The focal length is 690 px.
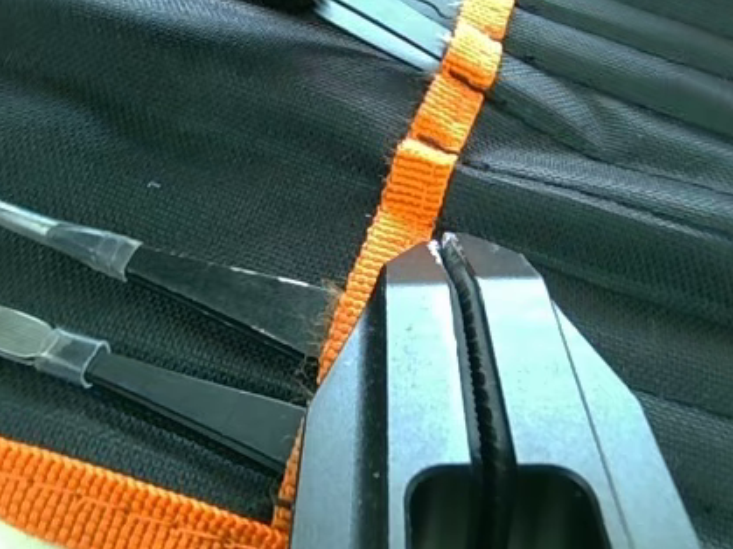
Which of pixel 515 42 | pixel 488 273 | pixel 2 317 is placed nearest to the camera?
pixel 488 273

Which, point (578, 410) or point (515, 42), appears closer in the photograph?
point (578, 410)

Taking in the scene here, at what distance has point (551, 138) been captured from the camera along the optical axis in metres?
0.123

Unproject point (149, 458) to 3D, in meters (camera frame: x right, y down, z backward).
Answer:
(-0.029, 0.025, -0.094)

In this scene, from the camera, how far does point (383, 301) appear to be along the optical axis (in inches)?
3.06

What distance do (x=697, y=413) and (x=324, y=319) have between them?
0.188 feet

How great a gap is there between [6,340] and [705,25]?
142 millimetres

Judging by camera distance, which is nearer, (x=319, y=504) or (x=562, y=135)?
(x=319, y=504)

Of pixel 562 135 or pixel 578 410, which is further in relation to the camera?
pixel 562 135

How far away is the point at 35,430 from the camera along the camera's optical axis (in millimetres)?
95

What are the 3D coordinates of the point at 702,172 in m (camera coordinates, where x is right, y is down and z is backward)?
(0.061, -0.018, -0.121)

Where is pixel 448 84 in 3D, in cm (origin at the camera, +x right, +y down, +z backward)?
(1.5, -3.5, -12.3)

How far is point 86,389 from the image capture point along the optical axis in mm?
96

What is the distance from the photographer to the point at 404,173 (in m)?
0.117

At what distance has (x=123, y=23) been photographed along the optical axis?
0.409 ft

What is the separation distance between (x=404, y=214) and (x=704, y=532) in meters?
0.063

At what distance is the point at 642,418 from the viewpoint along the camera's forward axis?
0.066 meters

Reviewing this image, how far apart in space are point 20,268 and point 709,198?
0.372 ft

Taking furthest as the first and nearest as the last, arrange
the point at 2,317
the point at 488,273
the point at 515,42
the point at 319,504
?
1. the point at 515,42
2. the point at 2,317
3. the point at 488,273
4. the point at 319,504

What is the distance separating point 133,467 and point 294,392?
0.078 feet

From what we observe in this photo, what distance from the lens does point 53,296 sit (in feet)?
0.349

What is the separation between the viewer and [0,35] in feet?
0.404
